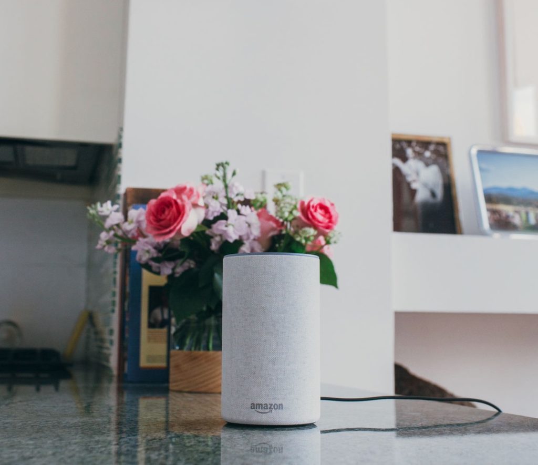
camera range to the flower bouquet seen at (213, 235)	123 cm.
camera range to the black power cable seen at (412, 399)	113 cm.
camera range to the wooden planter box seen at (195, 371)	125 cm.
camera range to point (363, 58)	161 cm.
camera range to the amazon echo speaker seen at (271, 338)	93 cm.
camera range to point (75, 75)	158 cm.
